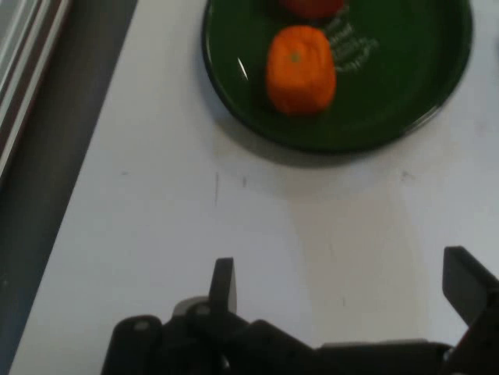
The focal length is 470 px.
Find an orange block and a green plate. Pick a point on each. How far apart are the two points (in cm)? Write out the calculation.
Orange block: pixel (302, 69), depth ≈ 37.3 cm
Green plate: pixel (405, 108), depth ≈ 38.5 cm
Gap in the image plane ≈ 9.0 cm
Depth gap = 38.5 − 37.3 = 1.2 cm
Total distance = √(gap in the image plane² + depth gap²) = √(9.0² + 1.2²) = 9.1 cm
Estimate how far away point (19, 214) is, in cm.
43.0
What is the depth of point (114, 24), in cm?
45.7
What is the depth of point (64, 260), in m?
0.40
